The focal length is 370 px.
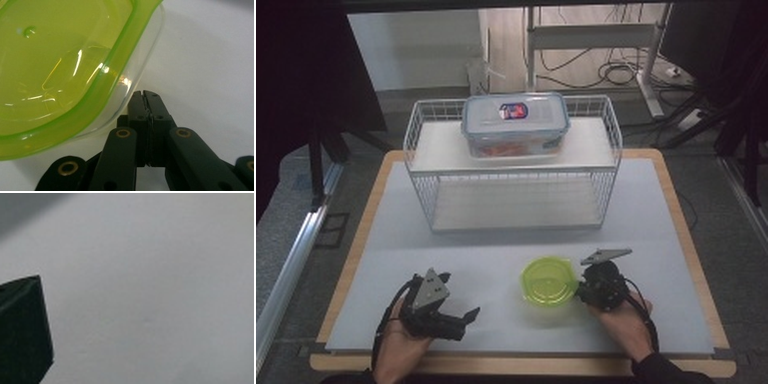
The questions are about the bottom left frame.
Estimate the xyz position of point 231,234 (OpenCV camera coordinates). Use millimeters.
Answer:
(54, -28, 186)

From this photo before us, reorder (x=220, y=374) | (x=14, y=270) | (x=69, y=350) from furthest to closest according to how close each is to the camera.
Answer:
(x=14, y=270) → (x=69, y=350) → (x=220, y=374)

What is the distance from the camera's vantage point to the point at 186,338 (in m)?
0.156

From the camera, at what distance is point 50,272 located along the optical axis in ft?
0.629

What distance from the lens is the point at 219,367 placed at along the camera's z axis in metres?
0.146

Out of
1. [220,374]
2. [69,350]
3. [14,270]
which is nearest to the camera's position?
[220,374]

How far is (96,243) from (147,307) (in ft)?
0.163

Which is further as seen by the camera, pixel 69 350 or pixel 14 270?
pixel 14 270

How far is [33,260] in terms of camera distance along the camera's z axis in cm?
19.8

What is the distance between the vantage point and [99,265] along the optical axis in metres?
0.189

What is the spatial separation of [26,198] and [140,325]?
112 millimetres

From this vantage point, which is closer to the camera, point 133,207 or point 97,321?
point 97,321

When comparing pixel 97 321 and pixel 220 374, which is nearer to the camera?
pixel 220 374

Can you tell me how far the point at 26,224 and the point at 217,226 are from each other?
0.104 metres

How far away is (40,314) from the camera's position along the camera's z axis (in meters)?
0.097

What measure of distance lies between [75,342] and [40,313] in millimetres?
71

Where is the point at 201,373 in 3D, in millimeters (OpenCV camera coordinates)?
(30, 34, 146)

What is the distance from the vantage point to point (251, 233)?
0.603ft

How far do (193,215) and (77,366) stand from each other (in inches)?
3.88

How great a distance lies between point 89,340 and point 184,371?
44 mm

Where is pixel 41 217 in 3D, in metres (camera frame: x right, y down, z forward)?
(-0.045, -0.039, 0.216)

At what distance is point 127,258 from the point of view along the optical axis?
189mm

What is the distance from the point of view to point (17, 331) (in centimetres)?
8.8
